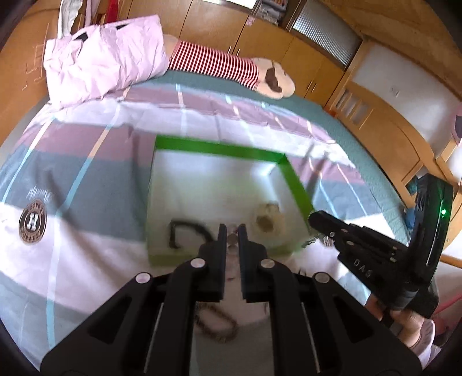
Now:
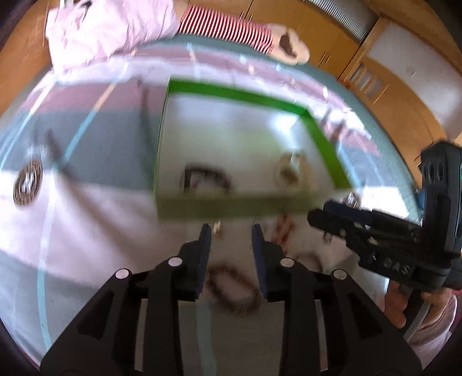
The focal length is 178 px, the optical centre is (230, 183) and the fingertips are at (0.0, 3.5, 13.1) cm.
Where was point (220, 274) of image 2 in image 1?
[203, 309]
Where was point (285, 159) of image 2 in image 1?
[261, 208]
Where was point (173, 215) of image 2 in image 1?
[162, 264]
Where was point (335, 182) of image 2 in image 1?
[309, 225]
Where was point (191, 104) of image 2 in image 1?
[177, 157]
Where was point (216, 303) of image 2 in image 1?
[199, 332]
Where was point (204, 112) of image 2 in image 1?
[188, 165]
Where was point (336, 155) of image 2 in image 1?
[314, 195]
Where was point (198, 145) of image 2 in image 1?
[183, 198]
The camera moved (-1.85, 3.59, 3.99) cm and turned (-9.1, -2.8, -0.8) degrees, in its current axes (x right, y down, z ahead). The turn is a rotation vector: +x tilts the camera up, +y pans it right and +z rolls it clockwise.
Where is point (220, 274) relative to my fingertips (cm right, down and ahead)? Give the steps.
Same point in image 1: (203, 309)
Lens distortion: too large to triangulate
Estimated depth ≈ 18.3 cm
Right of the camera ≈ -1.1 cm
Down from the camera ≈ 10.3 cm
From the fingertips = (right, down, depth) − fingertips = (-1.1, 10.3, 18.3) − (0.0, 3.5, 13.1) = (-1.1, 6.8, 5.2) cm
Would closing now pinch that exact spot? no
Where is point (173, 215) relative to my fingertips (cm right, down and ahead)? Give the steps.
Same point in image 1: (162, 264)
Lens distortion: too large to triangulate
Estimated depth ≈ 17.9 cm
Right of the camera ≈ -6.1 cm
Down from the camera ≈ 3.3 cm
From the fingertips = (right, down, depth) − fingertips = (-6.1, 3.3, 17.9) − (0.0, 3.5, 13.1) = (-6.1, -0.2, 4.8) cm
Would closing now pinch that exact spot? no
